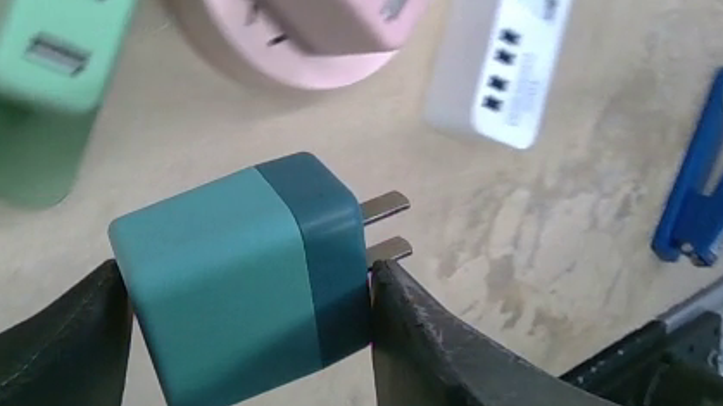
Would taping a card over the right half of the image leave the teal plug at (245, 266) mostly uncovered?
yes

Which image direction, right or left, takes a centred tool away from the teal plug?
right

